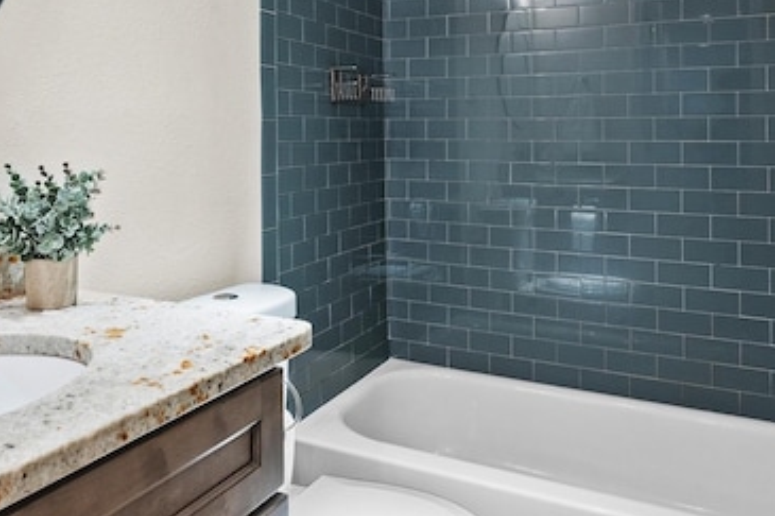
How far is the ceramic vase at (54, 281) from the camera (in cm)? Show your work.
Edge pixels: (24, 284), (78, 284)
Actual size ≈ 9.1 cm
Size in pixels = 78 - 24 = 54 px
Focal length ≈ 730 px
Depth = focal length × actual size / size in pixels = 730 × 9.1 / 54 = 123.0 cm
